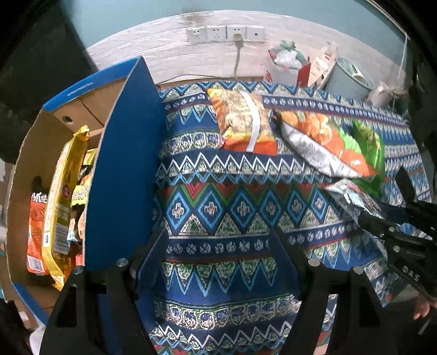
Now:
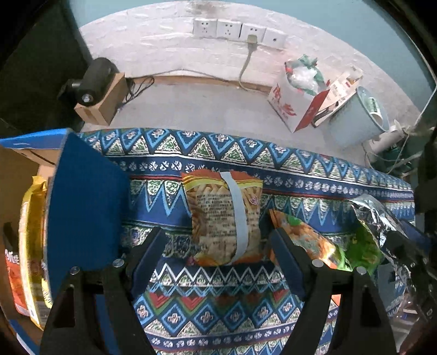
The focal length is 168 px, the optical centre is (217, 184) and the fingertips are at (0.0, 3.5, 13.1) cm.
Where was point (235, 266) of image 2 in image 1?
[258, 156]
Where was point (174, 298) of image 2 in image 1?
[210, 184]
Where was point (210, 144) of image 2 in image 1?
[221, 84]
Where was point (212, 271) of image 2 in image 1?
[240, 160]
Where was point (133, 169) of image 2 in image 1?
[168, 108]
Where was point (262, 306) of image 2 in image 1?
[294, 198]
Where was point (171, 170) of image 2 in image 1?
[199, 99]
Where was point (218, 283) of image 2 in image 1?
[247, 171]
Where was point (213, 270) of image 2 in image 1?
[241, 159]
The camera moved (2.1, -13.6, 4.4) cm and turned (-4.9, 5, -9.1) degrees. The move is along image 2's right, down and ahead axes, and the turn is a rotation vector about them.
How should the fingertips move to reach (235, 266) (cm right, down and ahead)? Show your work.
In image 1: (258, 156)
Lens distortion: too large to triangulate
Depth ≈ 16.7 cm
Right of the camera ≈ 2.0 cm
Down from the camera ≈ 9.1 cm
From the fingertips = (right, down, depth) - fingertips = (2.0, 9.1, 16.7) - (0.0, 3.5, 13.1) = (2.0, 5.6, 3.6) cm
If I closed now, would that point be between the fingertips? no
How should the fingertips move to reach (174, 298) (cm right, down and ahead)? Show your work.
In image 1: (210, 184)
Lens distortion: too large to triangulate
Depth ≈ 14.0 cm
Right of the camera ≈ -4.4 cm
Down from the camera ≈ 11.9 cm
From the fingertips = (right, down, depth) - fingertips = (-4.4, 11.9, 14.0) - (0.0, 3.5, 13.1) = (-4.4, 8.4, 0.9) cm
If I closed now, would that point be between the fingertips? no
